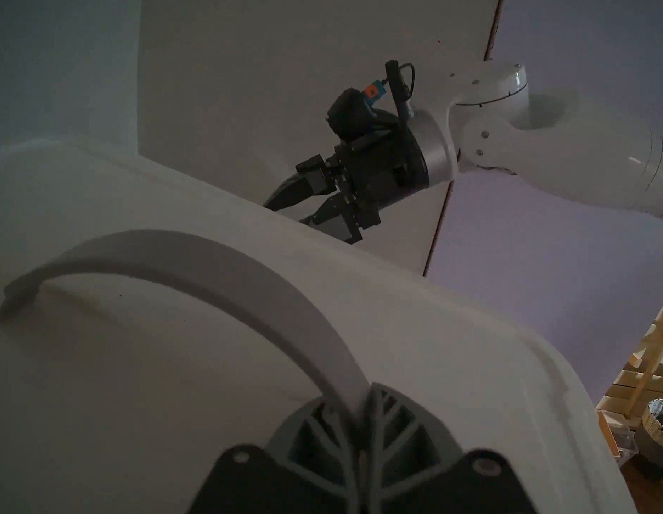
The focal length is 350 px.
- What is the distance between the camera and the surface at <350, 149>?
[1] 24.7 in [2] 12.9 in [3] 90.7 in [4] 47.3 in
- 2
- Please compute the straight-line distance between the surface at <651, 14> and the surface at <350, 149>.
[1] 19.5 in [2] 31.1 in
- 1
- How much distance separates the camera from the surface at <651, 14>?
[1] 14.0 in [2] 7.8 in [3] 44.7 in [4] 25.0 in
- 1
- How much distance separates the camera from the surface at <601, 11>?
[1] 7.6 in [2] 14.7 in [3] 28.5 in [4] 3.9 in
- 2
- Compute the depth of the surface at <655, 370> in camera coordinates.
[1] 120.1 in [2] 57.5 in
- 2
